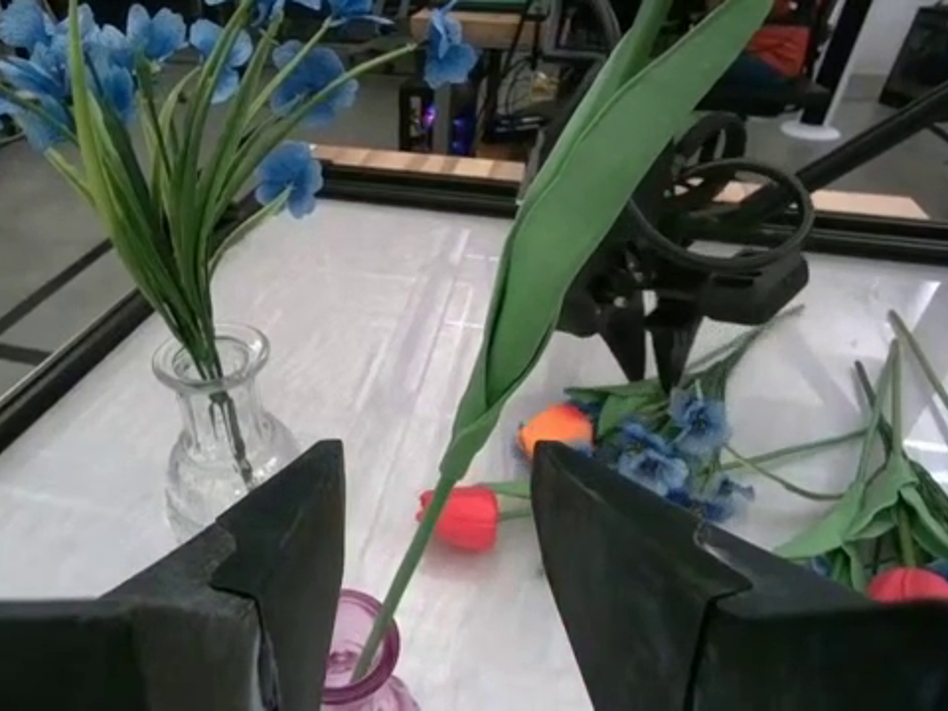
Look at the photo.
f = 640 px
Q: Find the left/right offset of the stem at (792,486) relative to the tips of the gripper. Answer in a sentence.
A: The left/right displacement of the stem at (792,486) relative to the tool tip is 242 millimeters right.
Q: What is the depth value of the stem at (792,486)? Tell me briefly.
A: The stem at (792,486) sits 389 millimeters from the camera.
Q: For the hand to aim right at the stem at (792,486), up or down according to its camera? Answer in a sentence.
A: As shown by the wrist cam, the gripper reaches the stem at (792,486) in aim by moving down.
